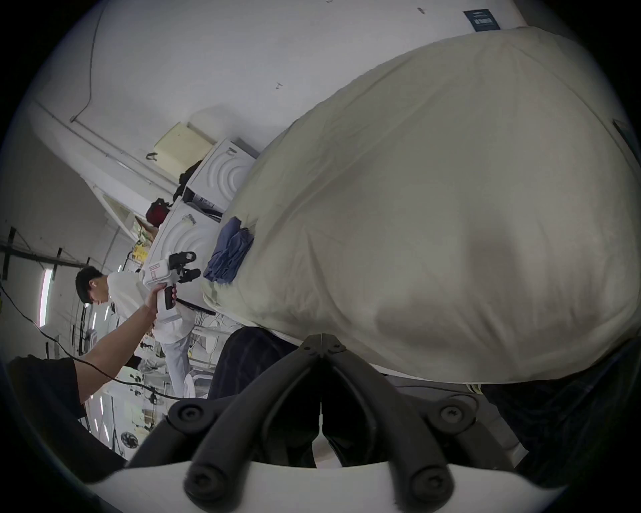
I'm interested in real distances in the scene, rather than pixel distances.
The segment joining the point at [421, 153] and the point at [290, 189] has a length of 30.7 cm.
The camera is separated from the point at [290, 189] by 42.7 cm.
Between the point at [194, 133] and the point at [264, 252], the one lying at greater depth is the point at [194, 133].
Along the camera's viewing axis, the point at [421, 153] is 19.4 cm out.
